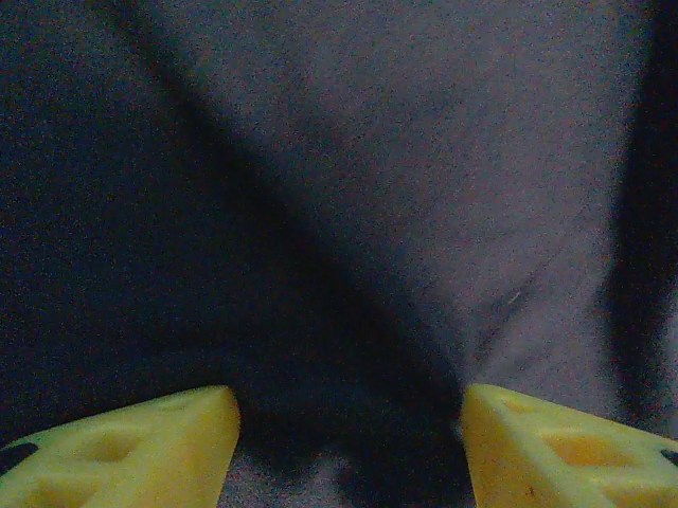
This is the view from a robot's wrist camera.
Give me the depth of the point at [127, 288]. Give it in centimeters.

7.8

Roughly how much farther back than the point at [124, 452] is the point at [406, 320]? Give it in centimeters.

2.9

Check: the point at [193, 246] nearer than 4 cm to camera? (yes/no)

No

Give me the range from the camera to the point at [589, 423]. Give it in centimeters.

7.0

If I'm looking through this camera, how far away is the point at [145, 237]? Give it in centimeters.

7.8

